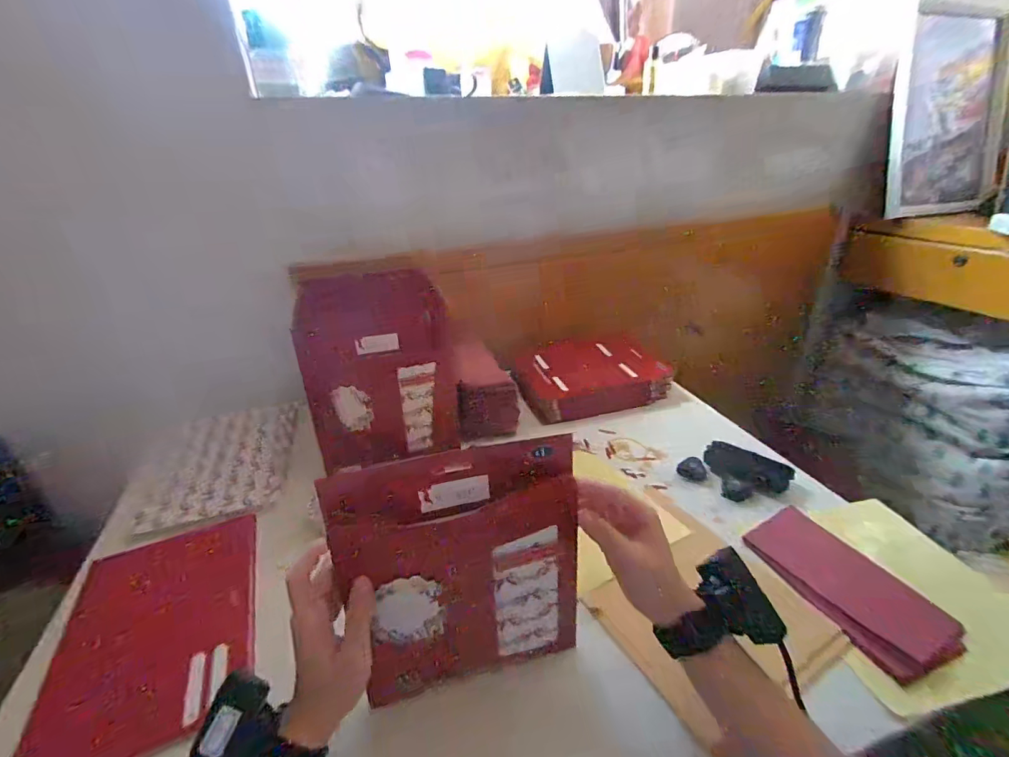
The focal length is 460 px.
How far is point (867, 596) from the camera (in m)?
0.474
